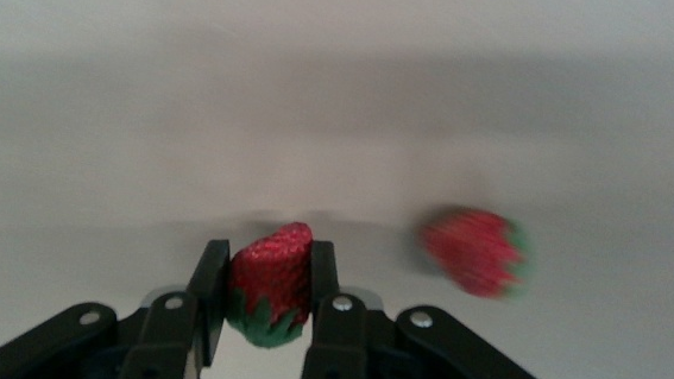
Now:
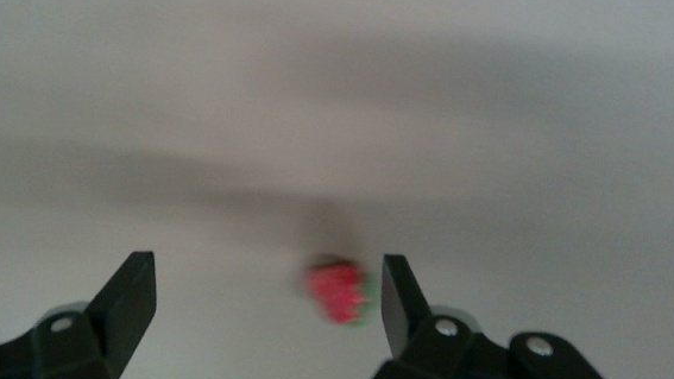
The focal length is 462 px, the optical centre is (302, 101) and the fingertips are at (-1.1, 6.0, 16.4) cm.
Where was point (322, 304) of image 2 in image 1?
[453, 273]
